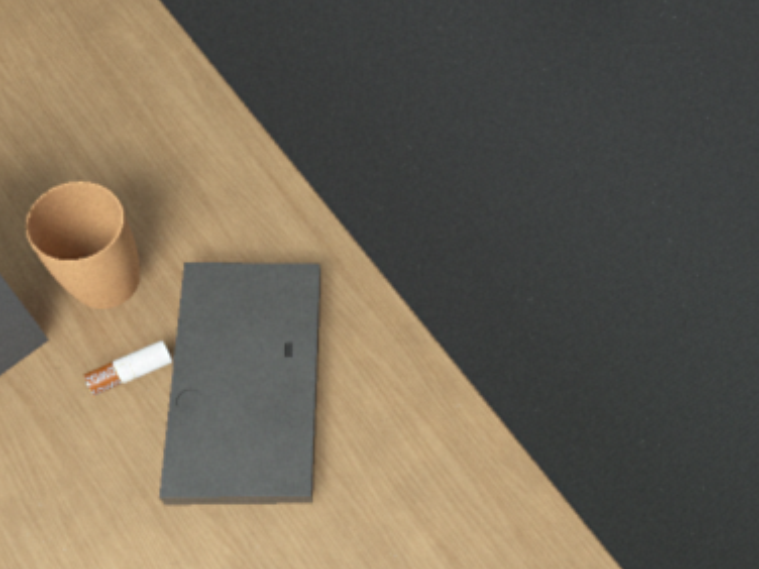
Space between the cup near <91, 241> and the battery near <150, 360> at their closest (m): 0.05
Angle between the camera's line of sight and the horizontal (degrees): 62
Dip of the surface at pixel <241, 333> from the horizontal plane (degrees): 0
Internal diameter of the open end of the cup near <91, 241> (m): 0.07
